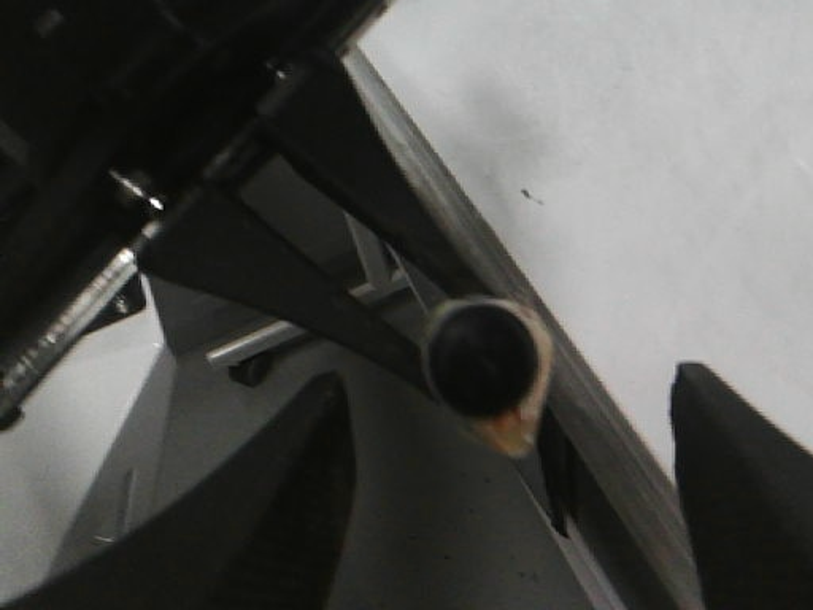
1. If the board at pixel x=761, y=88 were pushed sideways toward the image's nearest edge, would it go left or right?
right
2. Of the two upright gridlines in a rule-of-thirds overlay, which one, right or left, is closer to the board at pixel x=761, y=88?
right
